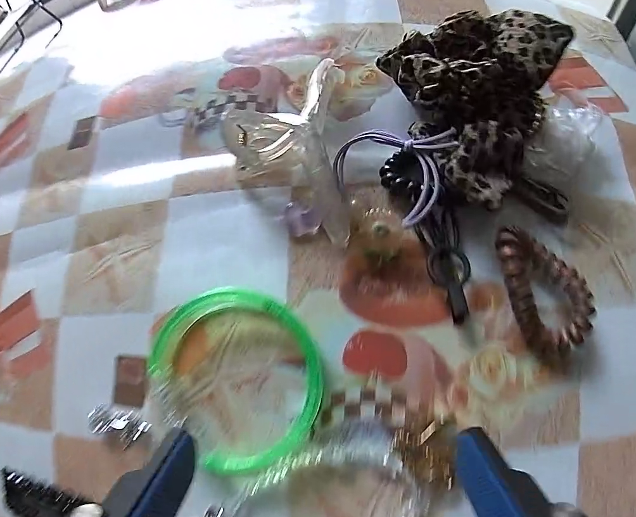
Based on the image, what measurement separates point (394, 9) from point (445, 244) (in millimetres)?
179

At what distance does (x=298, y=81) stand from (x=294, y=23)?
2.38 inches

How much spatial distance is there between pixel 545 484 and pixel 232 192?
0.205 m

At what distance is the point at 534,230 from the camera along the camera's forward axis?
0.170m

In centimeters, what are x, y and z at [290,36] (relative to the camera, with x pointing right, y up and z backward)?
(-1.8, 14.8, -22.7)

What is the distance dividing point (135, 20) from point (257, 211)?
238 millimetres

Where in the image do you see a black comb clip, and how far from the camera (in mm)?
(38, 498), 140 mm

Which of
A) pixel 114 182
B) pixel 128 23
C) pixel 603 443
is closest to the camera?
pixel 603 443

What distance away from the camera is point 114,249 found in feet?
0.634

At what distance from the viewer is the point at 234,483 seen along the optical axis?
0.144 metres

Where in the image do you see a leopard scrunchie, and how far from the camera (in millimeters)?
[475,89], 159 millimeters

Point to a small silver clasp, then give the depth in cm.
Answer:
(117, 425), 15.8 cm

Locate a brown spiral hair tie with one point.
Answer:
(545, 298)

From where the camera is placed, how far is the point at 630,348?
14.4cm

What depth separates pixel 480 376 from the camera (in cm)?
14.9

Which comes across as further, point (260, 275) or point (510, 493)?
point (260, 275)

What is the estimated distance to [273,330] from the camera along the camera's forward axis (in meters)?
0.166

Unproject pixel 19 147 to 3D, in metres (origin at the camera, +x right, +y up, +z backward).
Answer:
(-0.238, 0.104, -0.240)

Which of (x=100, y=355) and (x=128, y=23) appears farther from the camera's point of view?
(x=128, y=23)

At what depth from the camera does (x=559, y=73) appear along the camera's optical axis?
0.203 m

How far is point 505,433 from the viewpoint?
139 mm
